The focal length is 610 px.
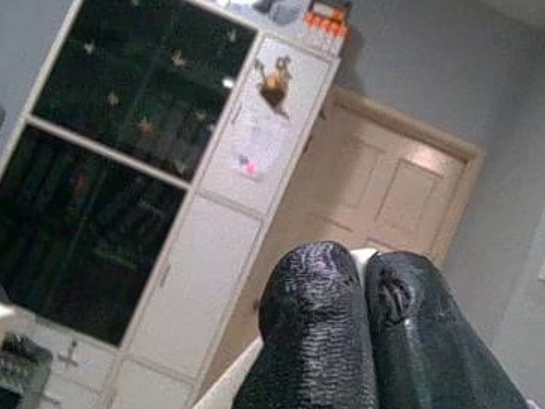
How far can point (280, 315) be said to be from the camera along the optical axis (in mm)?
74

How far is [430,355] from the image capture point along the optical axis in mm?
66

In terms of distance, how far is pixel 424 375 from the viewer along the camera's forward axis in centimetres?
6.4

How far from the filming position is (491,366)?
67 mm

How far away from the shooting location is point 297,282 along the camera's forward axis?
0.259 feet

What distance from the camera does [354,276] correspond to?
0.083m

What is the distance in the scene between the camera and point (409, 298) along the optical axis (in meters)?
0.076
